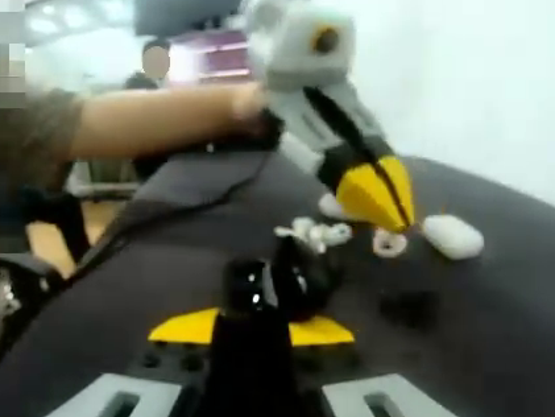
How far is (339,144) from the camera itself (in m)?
0.175

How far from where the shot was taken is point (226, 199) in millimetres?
322

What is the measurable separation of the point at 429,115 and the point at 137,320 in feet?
2.837

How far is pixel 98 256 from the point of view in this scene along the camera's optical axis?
0.177 metres

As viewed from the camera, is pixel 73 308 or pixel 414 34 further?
pixel 414 34

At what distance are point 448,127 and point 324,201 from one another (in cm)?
61.1

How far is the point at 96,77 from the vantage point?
2.006 m

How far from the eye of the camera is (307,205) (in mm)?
315

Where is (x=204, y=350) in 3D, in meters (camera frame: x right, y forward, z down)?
(-0.021, 0.075, 0.044)

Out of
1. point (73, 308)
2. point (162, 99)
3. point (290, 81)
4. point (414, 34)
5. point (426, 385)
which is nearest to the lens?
point (426, 385)

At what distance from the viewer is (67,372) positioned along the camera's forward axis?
81 millimetres

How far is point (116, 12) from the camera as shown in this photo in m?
1.851

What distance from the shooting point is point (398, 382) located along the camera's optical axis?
0.060 metres

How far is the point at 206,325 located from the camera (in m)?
0.090

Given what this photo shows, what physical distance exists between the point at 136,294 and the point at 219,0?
773mm

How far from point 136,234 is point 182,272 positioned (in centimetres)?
7.8

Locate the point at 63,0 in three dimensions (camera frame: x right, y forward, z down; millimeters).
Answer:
(-2143, 1595, -2092)

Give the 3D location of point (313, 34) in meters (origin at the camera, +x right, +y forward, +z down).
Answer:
(0.027, 0.162, -0.116)

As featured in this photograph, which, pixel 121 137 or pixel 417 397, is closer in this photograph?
pixel 417 397

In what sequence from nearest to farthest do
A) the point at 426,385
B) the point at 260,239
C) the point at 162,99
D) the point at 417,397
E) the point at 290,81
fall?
1. the point at 417,397
2. the point at 426,385
3. the point at 290,81
4. the point at 260,239
5. the point at 162,99

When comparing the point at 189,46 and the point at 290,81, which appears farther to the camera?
the point at 189,46

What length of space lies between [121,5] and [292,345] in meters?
3.020

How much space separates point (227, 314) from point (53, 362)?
91mm
